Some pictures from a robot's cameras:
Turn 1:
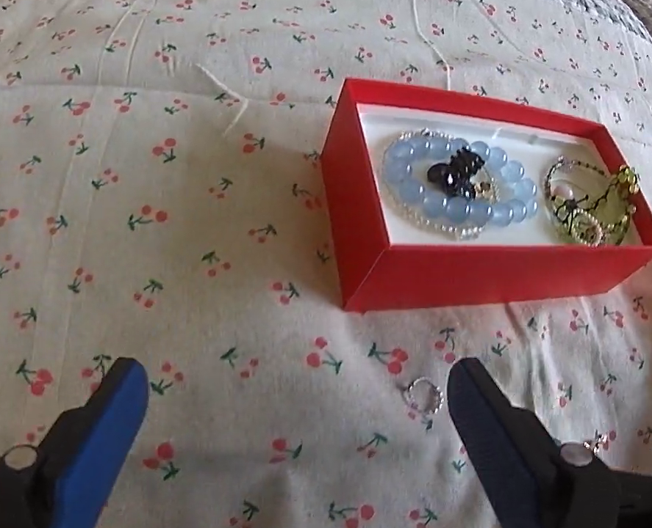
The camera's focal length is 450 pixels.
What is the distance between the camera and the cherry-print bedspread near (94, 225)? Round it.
approximately 0.19 metres
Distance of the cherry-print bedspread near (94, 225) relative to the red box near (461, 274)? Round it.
approximately 0.17 metres
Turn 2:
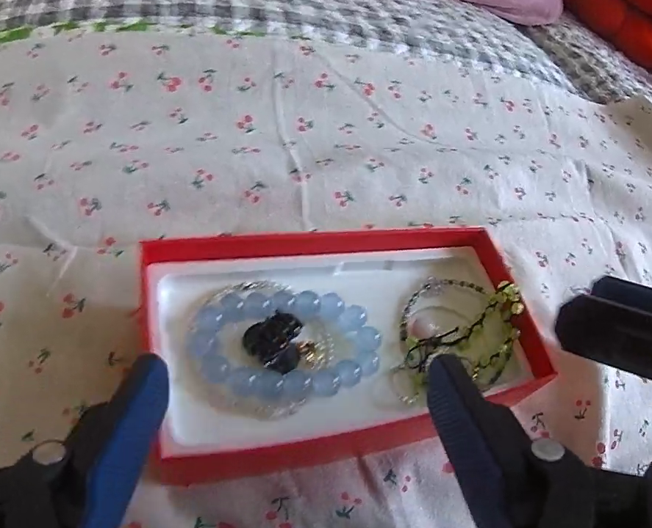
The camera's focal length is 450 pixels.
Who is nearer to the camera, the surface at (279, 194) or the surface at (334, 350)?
the surface at (334, 350)
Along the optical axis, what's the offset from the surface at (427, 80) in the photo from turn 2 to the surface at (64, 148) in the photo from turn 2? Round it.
approximately -0.14 metres
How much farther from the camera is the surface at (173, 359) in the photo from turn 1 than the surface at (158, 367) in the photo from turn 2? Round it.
0.06 metres
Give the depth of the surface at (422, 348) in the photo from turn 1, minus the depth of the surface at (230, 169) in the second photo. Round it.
-0.06 metres
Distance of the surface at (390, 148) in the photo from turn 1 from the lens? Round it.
approximately 0.20 metres
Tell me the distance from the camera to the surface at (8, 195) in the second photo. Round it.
approximately 0.21 metres
